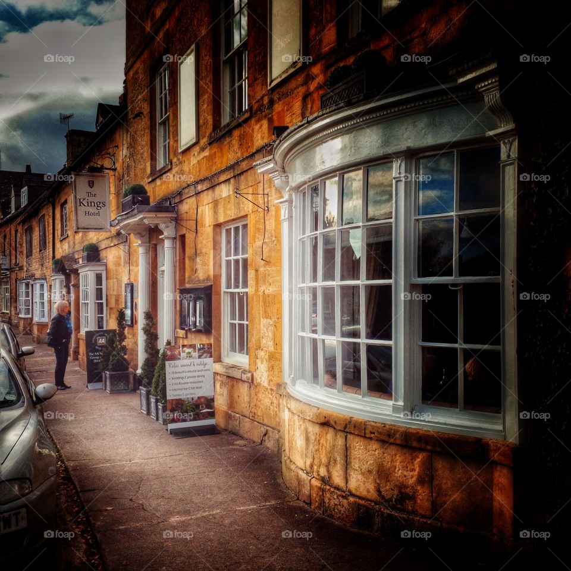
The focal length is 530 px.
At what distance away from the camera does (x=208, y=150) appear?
8.84m

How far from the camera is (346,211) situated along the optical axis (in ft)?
15.7

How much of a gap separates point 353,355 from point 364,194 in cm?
143

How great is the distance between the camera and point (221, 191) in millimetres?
8281

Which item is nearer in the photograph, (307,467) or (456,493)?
(456,493)

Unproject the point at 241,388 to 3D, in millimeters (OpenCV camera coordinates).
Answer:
(-633, 1495, 7645)

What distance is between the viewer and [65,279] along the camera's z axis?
18938 mm

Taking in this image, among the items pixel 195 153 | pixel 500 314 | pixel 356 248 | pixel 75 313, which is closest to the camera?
pixel 500 314

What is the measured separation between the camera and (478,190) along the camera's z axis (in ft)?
13.0

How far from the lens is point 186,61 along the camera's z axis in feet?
31.4

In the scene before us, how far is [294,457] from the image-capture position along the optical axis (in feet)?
17.5

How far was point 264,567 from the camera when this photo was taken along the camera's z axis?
392cm

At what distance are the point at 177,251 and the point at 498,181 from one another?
23.7 feet

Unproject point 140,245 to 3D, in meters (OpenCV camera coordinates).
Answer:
(-3.20, -0.87, 11.67)

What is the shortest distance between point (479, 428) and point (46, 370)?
43.0ft

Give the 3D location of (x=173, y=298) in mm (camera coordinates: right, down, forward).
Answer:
(-2163, 248, 10234)

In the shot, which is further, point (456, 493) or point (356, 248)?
point (356, 248)

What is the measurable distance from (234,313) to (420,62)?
4.92 metres

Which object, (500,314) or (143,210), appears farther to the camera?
(143,210)

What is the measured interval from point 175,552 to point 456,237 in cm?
329

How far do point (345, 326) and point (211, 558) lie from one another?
7.13ft

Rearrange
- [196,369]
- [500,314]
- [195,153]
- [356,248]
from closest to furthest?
[500,314]
[356,248]
[196,369]
[195,153]

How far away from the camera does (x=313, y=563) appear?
394 centimetres
